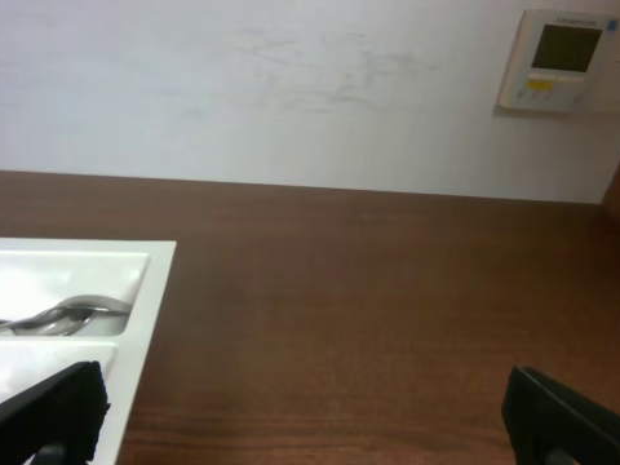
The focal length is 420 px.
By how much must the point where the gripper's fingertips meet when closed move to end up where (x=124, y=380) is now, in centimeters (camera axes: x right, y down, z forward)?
(-10.4, 5.1, 14.3)

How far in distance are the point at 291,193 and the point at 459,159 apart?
25.5cm

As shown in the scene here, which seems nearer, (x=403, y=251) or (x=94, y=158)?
(x=403, y=251)

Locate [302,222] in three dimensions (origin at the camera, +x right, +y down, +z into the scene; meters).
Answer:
(-0.009, -0.012, 0.519)

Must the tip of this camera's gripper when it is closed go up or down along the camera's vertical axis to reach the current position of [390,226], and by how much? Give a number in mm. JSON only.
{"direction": "up", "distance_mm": 42}

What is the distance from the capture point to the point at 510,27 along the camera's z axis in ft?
1.78

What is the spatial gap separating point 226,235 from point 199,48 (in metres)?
0.25

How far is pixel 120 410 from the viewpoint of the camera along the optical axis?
8.73 inches

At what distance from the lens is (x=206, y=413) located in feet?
0.91

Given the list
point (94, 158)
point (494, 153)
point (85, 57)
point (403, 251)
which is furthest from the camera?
point (494, 153)

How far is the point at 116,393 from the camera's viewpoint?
0.754 ft

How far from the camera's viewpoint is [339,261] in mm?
451

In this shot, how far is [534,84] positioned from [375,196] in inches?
10.40

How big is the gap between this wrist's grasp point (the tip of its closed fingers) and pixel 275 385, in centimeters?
22.1

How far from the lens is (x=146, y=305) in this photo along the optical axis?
11.67 inches

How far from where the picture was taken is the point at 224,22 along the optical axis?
514 mm

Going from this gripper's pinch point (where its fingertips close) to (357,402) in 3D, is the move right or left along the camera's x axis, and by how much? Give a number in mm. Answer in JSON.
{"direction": "right", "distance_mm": 35}

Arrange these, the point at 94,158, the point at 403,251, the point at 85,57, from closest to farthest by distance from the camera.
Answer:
1. the point at 403,251
2. the point at 85,57
3. the point at 94,158

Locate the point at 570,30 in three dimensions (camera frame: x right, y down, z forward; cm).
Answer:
(33.9, -26.4, 54.7)

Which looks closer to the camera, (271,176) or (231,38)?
(231,38)

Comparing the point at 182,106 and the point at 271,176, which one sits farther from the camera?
the point at 271,176

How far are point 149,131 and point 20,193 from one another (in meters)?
0.18

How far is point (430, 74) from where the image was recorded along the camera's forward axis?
564mm

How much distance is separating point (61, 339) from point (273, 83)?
40.9 centimetres

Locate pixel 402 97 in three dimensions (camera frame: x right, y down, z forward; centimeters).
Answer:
(12.6, -18.5, 57.5)

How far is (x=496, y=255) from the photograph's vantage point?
49.6 cm

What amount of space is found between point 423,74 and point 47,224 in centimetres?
50.0
